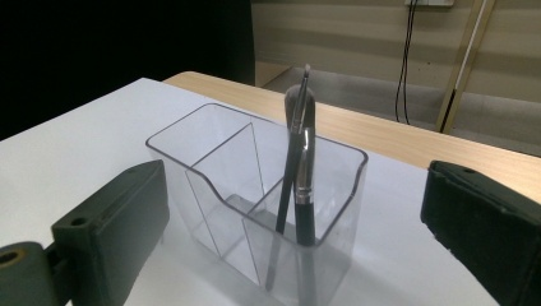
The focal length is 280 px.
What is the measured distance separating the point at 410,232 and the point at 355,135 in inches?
6.57

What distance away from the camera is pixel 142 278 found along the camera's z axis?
8.36 inches

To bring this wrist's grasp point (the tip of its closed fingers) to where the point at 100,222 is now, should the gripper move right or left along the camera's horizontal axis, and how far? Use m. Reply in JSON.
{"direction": "left", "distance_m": 0.045}

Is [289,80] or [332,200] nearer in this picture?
[332,200]

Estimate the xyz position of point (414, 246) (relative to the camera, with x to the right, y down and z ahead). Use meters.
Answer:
(0.108, 0.071, 0.207)

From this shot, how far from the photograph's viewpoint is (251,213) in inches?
5.91

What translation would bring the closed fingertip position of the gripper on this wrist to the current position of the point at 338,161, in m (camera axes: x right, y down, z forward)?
(0.031, -0.001, 0.048)

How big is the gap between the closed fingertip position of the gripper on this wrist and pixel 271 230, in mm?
38

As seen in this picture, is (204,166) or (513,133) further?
(513,133)

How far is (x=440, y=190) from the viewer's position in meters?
0.080

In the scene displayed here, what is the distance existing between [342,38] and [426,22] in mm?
364

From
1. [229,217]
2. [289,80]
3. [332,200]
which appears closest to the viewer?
[229,217]

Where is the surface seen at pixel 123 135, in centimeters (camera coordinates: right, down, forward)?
(-20.3, -2.3, 38.2)

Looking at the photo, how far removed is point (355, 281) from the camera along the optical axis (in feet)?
0.633

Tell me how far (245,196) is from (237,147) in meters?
0.055

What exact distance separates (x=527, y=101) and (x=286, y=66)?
144.7 centimetres

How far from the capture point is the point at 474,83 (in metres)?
1.149

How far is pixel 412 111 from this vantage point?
4.640 ft

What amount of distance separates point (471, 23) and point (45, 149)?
1.347 meters

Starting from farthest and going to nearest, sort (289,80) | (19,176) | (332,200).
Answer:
(289,80), (19,176), (332,200)

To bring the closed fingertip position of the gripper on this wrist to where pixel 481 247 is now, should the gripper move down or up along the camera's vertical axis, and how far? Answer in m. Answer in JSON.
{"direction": "down", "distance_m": 0.018}

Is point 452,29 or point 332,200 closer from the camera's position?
point 332,200

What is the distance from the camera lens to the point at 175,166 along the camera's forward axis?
0.536ft

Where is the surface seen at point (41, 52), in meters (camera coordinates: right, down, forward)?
(-0.527, -0.229, 0.634)

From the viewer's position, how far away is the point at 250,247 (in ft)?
0.526

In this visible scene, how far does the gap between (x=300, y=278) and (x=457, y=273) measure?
12.3cm

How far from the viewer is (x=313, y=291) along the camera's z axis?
0.148 meters
